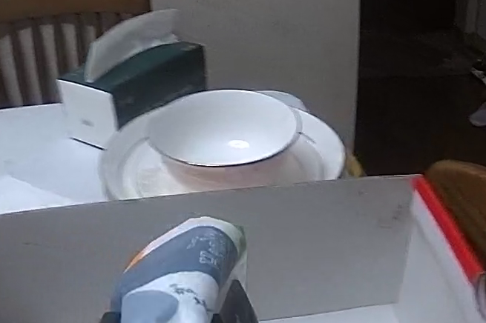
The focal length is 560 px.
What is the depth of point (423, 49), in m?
2.557
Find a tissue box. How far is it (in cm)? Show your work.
Pixel: (162, 72)
Opposite edges: (66, 114), (206, 74)
Size in the image = sqrt((206 - 66)^2 + (114 - 74)^2) = 146 px
True size ≈ 16.1 cm
Depth = focal length * true size / size in the image = 560 * 16.1 / 146 = 61.8 cm
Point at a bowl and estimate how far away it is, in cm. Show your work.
Pixel: (204, 130)
Opposite edges: (148, 138), (299, 121)
Size in the image = sqrt((299 - 148)^2 + (138 - 121)^2) = 152 px
True size ≈ 11.5 cm
Depth = focal length * true size / size in the image = 560 * 11.5 / 152 = 42.4 cm
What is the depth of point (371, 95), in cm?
222.8
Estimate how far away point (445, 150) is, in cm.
183.8
